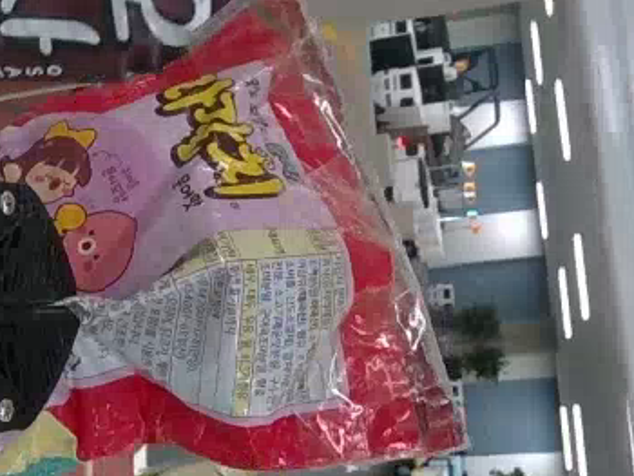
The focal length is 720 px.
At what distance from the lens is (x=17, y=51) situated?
0.33 m

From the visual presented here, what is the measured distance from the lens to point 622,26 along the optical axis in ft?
1.09

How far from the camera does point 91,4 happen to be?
32.9 cm

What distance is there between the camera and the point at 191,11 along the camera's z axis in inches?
13.44

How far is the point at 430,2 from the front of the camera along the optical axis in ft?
7.88

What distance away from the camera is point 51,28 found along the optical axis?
327 millimetres

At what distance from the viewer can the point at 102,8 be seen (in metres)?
0.33

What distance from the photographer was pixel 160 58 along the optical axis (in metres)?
0.34

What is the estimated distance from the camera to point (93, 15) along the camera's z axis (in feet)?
1.08
